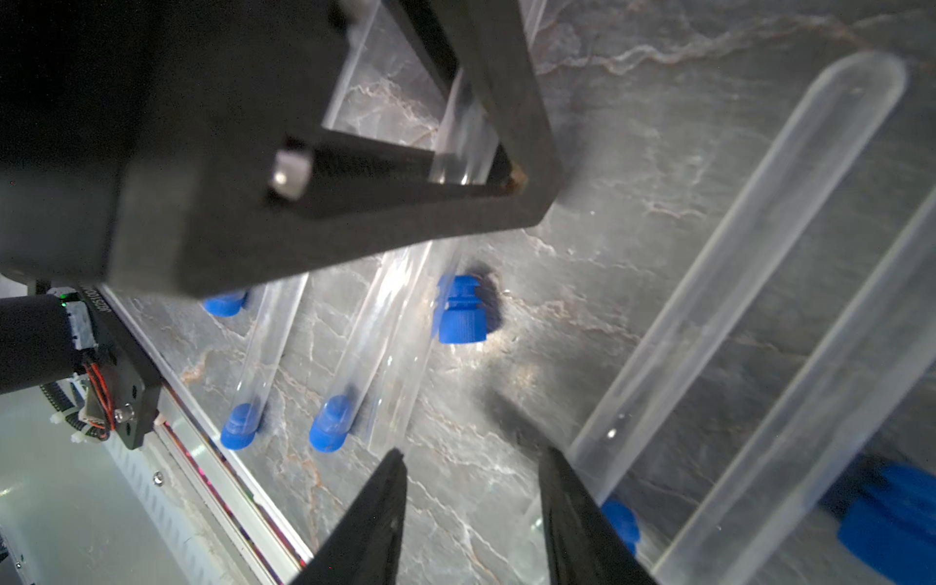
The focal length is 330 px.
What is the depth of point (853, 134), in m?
0.07
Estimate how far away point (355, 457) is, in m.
0.15
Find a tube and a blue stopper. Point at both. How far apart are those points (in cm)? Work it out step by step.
Tube: pixel (853, 94), depth ≈ 7.1 cm
Blue stopper: pixel (463, 323), depth ≈ 10.3 cm
Difference across the image ≈ 9.9 cm
Depth difference = 10.3 - 7.1 = 3.2 cm
Distance = √(difference across the image² + depth difference²) = √(9.9² + 3.2²) = 10.4 cm
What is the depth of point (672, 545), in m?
0.10
